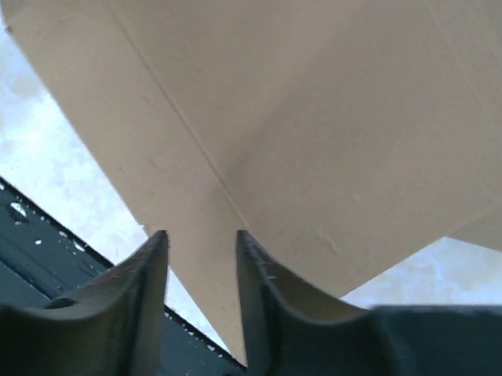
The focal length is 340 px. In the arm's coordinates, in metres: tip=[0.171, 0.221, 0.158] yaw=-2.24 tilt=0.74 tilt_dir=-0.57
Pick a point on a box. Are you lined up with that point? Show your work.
Box: at (322, 124)
Going straight down, the gripper lands at: (213, 209)
Offset right in the image ≈ 0.065 m
Offset up in the image ≈ 0.051 m
Image right, in the arm's axes = (cos(yaw), sin(yaw)) = (cos(-2.24), sin(-2.24)) = (-0.620, -0.784)
Image up, in the arm's axes = (-sin(yaw), cos(yaw)) = (0.784, -0.620)
Move = offset right * image right + offset up * image up = 0.065 * (-0.620, -0.784) + 0.051 * (0.784, -0.620) = (0.000, -0.083) m
New position = tip + move = (0.171, 0.221) + (0.000, -0.083) = (0.171, 0.138) m
Length of the move = sqrt(0.000^2 + (-0.083)^2) = 0.083 m
Lined up (within 0.02 m)? 0.083 >= 0.02, so no
